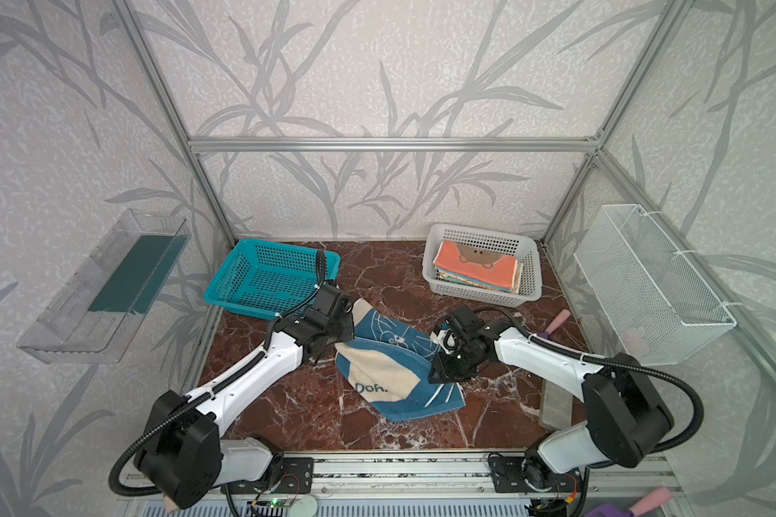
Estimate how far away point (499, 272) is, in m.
1.075
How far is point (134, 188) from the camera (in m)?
0.792
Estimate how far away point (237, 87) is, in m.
0.868
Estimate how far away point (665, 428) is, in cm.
45.5
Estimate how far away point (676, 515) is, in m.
0.711
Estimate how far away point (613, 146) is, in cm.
95.0
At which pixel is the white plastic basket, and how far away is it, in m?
(501, 269), 1.094 m
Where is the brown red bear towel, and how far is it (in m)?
(489, 263), 1.107 m
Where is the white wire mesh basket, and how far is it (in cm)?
(647, 307), 80.7 cm
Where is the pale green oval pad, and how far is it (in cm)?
(303, 508), 70.3 cm
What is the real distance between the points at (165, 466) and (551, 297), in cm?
108.8
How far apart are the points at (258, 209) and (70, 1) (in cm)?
64.8
